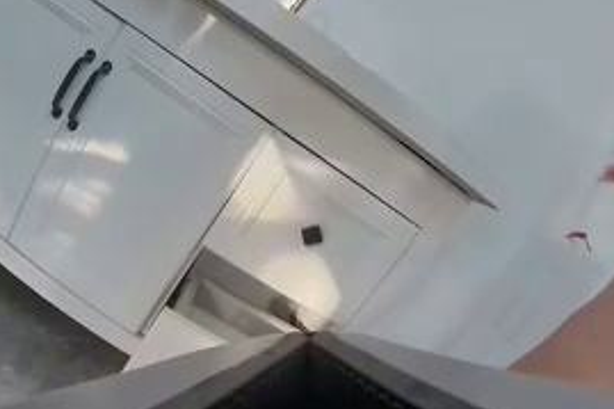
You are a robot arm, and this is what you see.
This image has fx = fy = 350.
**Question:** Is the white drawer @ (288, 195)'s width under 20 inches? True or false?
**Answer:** true

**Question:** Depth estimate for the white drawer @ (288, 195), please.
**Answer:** approximately 55.2 centimeters

